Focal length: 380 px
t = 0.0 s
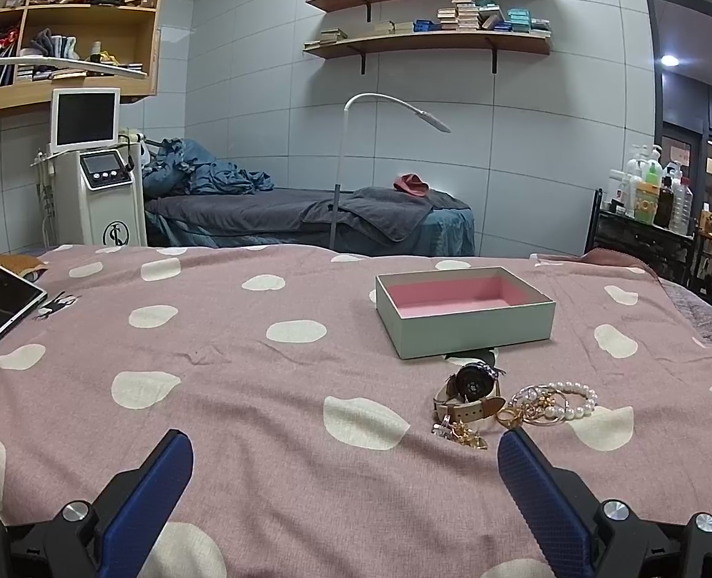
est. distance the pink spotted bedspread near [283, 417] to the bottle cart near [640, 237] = 111.1 centimeters
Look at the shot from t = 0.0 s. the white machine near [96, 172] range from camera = 118.0 centimeters
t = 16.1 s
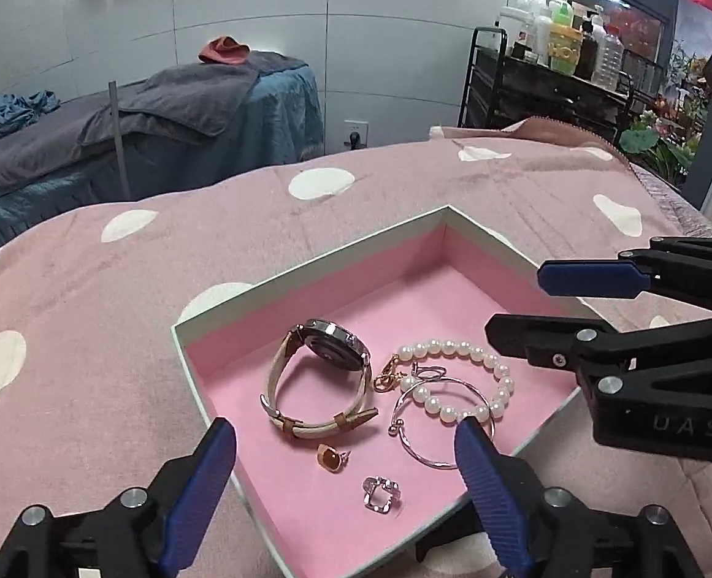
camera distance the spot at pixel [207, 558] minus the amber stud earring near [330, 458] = -4.4 centimeters
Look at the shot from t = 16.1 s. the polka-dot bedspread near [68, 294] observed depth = 24.8 centimeters
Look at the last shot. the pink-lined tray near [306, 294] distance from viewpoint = 22.6 centimeters
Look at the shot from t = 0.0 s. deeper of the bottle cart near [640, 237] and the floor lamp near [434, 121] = the floor lamp
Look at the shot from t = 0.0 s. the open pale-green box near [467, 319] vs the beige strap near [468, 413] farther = the open pale-green box
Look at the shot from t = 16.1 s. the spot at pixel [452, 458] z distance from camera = 17.4 centimeters
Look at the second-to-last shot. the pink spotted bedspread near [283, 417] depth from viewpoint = 27.3 centimeters
